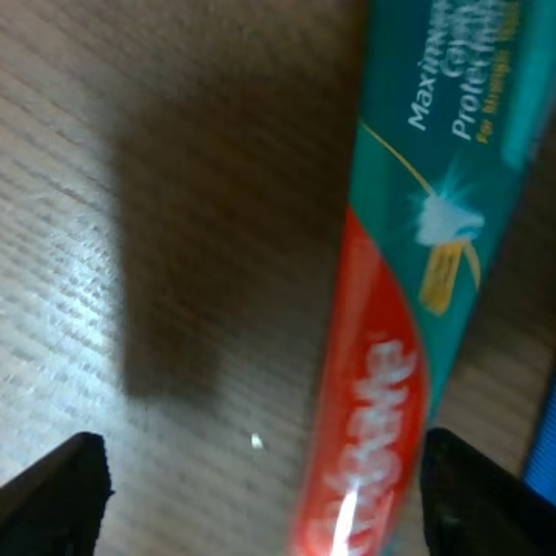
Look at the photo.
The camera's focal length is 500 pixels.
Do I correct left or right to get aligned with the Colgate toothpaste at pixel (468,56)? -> Right.
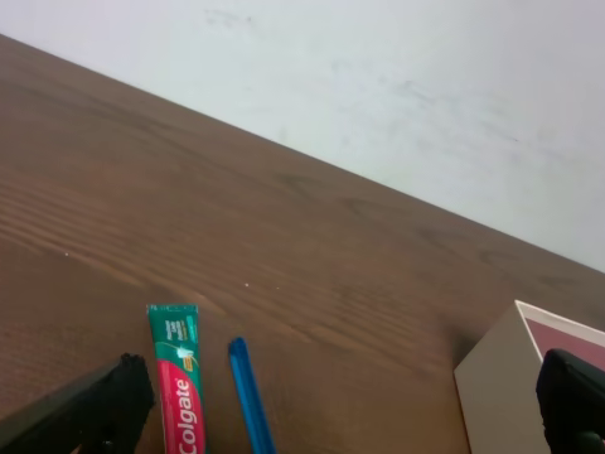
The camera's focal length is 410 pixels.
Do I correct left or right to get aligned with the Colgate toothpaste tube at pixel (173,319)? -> Left.
